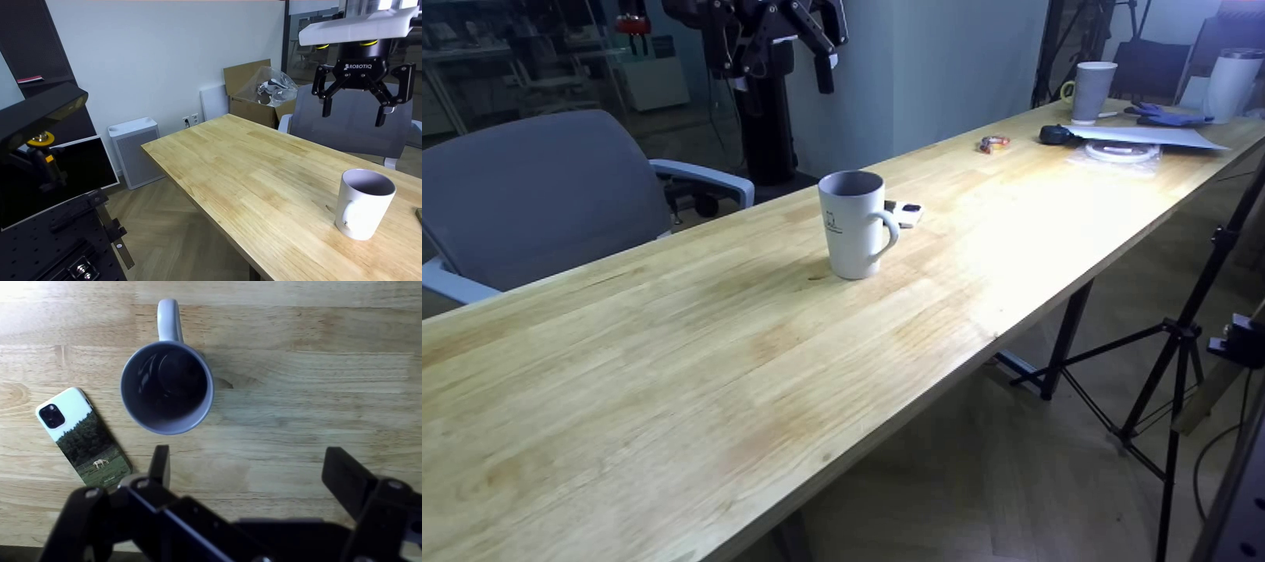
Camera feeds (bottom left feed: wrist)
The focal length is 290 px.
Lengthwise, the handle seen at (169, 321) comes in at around 3.8 cm.
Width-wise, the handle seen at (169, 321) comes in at 2.1 cm.
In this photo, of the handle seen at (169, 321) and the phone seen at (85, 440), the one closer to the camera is the handle.
